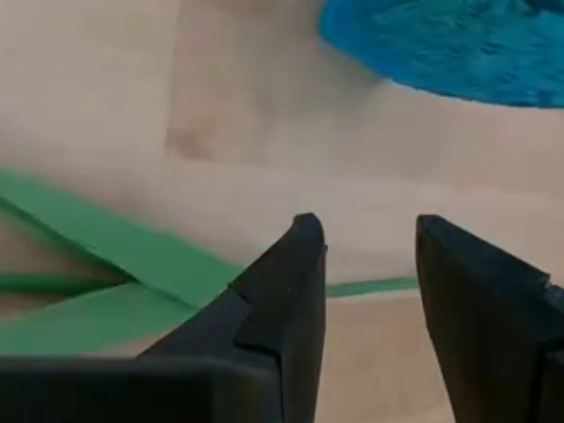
<question>The leaf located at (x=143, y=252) to the right of fingertips?</question>
<answer>no</answer>
<question>Moving the gripper 60 mm ahead, are its fingertips left short of the leaf?</question>
<answer>no</answer>
